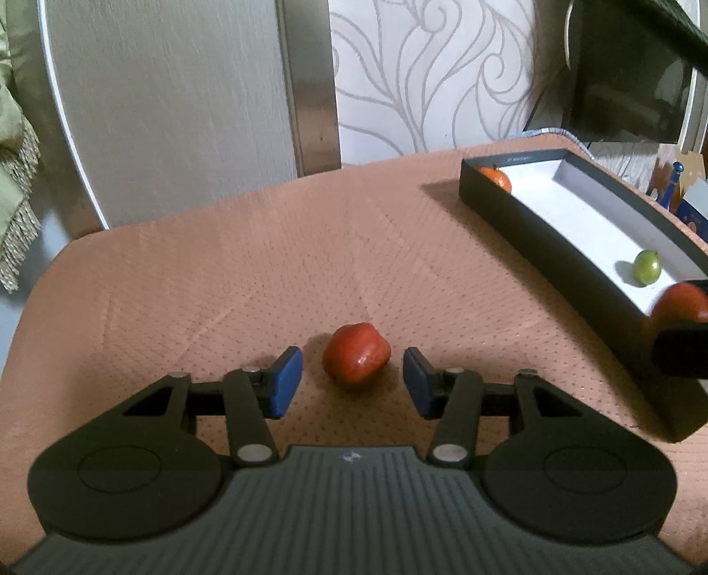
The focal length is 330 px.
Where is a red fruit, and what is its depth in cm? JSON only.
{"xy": [357, 350], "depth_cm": 15.7}
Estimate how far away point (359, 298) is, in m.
0.219
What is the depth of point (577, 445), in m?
0.052
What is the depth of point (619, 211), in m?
0.271
